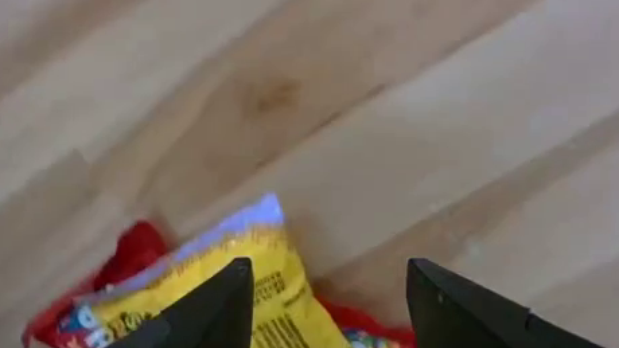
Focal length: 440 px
**Question:** Find the difference in distance from the camera, pixel x=41, y=296 versus pixel x=470, y=55. No need to be exact. Don't use digits.
**Answer:** one inch

